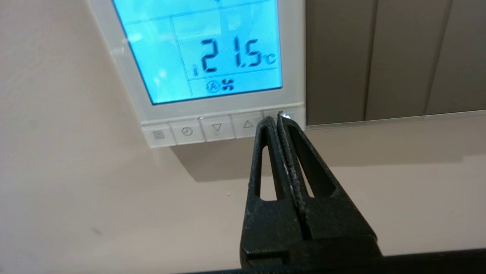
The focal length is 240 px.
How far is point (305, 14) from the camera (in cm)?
10.4
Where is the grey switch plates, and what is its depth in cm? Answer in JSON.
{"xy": [395, 57], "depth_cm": 11.1}
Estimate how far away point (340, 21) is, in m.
0.104
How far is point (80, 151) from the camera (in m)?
0.168
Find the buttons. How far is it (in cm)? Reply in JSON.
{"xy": [224, 127], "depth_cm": 13.1}
